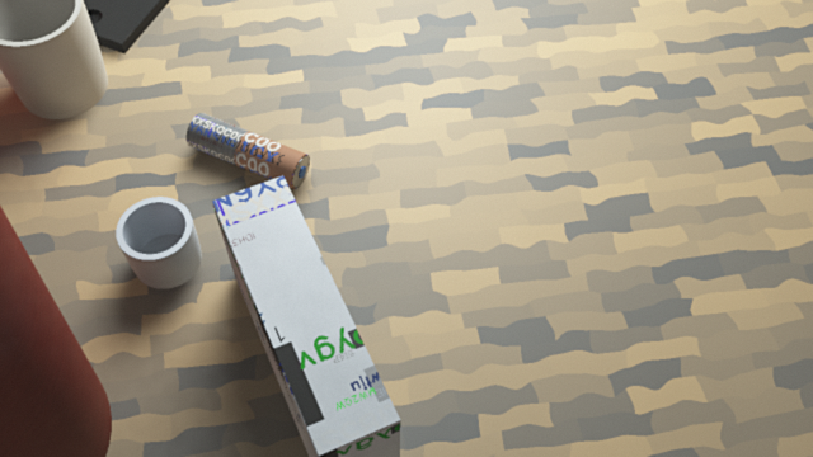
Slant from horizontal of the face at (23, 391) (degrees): 88 degrees
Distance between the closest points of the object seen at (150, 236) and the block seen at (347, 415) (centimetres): 1.9 cm
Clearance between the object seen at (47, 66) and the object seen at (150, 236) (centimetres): 10.1 cm
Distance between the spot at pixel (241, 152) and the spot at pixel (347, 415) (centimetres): 19.4 cm
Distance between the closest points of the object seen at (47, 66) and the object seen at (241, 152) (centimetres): 7.0 cm
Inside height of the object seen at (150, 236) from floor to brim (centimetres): 3.0 cm
